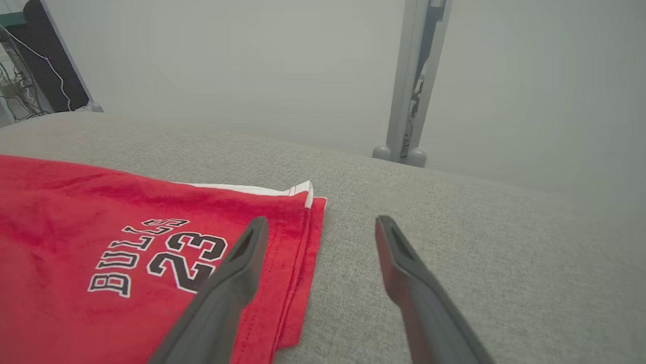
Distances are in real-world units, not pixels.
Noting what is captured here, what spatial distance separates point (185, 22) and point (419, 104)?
54.2cm

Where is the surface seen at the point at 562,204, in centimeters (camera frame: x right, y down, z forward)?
(21.3, 2.0, 23.3)

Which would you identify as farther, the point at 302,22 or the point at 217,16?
the point at 217,16

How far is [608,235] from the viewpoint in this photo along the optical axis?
199 mm

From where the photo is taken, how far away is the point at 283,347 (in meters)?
0.121

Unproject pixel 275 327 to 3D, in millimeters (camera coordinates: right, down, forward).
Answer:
(-23, 69, 121)

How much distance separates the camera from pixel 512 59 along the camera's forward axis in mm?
434

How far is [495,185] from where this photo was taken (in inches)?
10.12

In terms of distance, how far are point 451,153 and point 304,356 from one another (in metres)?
0.532

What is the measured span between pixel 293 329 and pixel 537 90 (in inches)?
20.88

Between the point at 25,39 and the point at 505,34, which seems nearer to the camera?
the point at 505,34

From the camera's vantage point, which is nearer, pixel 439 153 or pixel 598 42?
pixel 598 42

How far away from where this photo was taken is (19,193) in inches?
6.47

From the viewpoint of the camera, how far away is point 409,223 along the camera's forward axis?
0.200 m

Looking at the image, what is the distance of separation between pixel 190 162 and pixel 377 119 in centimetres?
40.0

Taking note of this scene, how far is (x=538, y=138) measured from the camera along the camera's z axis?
47.5cm

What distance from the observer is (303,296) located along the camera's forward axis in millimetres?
141

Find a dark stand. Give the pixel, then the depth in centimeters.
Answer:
(37, 61), 117.9 centimeters
